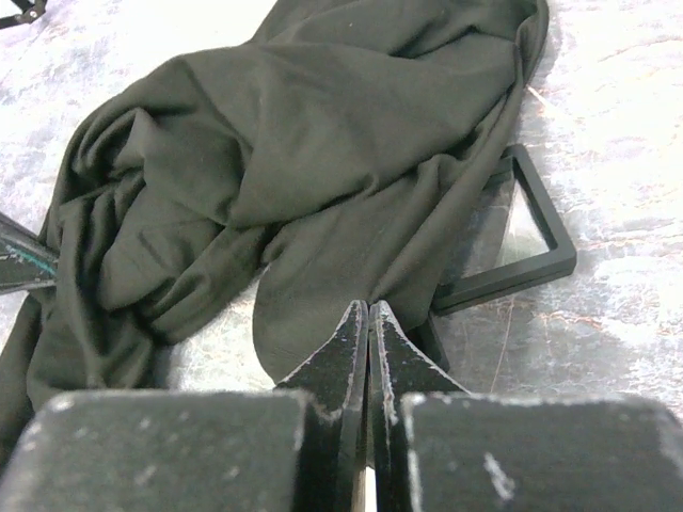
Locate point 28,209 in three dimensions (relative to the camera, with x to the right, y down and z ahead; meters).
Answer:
(-0.258, -0.038, 0.398)

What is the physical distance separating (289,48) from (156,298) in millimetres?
155

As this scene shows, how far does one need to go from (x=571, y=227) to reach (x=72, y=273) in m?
0.26

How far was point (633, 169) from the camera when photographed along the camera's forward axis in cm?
22.0

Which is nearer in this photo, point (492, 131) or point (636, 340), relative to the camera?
point (636, 340)

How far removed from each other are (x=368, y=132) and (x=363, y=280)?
71 millimetres

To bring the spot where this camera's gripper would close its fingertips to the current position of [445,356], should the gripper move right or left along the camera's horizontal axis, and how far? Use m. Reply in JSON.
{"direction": "right", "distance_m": 0.040}

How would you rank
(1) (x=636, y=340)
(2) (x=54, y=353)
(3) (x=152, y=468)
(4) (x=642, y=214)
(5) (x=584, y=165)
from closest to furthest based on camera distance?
(3) (x=152, y=468) < (1) (x=636, y=340) < (4) (x=642, y=214) < (5) (x=584, y=165) < (2) (x=54, y=353)

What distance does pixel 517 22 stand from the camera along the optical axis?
0.880ft

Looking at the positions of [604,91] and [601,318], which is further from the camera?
[604,91]

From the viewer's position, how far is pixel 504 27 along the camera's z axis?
270 mm

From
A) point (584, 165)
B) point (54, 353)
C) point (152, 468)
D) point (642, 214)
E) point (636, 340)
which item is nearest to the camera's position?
point (152, 468)

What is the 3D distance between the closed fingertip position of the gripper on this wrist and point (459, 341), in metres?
0.09

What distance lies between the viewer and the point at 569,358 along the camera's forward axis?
19.6 cm

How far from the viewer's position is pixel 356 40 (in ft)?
0.97

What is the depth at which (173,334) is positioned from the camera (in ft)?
0.90

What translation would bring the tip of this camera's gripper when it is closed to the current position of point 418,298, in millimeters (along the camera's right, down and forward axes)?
(25, 2, 55)

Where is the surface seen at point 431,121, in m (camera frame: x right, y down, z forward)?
(0.045, -0.067, 0.227)

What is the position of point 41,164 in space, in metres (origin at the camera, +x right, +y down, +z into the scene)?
(-0.262, -0.080, 0.422)

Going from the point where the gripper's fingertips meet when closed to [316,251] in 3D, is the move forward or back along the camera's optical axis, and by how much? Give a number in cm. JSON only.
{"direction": "forward", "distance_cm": 7.9}

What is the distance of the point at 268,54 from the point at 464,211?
13.2 centimetres

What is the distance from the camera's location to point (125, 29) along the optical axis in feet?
1.56

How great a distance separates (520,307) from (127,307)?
213 millimetres

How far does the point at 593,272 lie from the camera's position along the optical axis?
207mm

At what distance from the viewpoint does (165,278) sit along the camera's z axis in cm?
25.8

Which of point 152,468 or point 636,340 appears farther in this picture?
point 636,340

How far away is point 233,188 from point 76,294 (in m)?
0.10
